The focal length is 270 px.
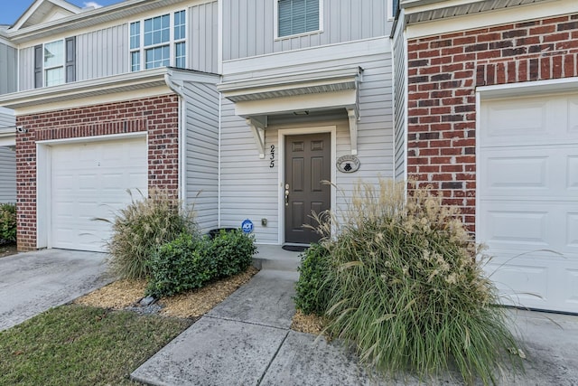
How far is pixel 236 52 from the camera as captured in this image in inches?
213

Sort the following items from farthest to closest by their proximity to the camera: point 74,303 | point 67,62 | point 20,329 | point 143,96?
point 67,62 → point 143,96 → point 74,303 → point 20,329

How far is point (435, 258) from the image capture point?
2.04m

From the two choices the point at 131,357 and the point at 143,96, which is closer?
the point at 131,357

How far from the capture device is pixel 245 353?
2.11 m

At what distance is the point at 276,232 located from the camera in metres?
5.12

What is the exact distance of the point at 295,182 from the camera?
5098 mm

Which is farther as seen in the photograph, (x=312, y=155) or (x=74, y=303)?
(x=312, y=155)

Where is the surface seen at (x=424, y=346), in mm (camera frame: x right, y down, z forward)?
(941, 1063, 1866)

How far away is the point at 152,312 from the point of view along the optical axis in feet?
9.46

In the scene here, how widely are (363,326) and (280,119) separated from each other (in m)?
3.96

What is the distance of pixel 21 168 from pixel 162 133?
11.1ft

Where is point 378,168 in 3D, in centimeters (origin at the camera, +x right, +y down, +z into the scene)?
(152, -41, 456)

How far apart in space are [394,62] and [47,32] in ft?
29.1

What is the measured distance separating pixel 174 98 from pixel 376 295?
4.22 metres

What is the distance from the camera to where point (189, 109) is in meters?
4.61

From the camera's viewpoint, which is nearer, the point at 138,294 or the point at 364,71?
the point at 138,294

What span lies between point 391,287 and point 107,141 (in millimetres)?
5355

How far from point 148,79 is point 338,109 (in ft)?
10.4

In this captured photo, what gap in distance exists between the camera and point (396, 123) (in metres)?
4.01

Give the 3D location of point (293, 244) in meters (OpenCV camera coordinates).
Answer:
(0.08, 0.97, 5.07)

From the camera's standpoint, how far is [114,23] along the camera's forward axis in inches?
260

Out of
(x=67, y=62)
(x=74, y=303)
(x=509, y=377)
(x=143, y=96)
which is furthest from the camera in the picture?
(x=67, y=62)
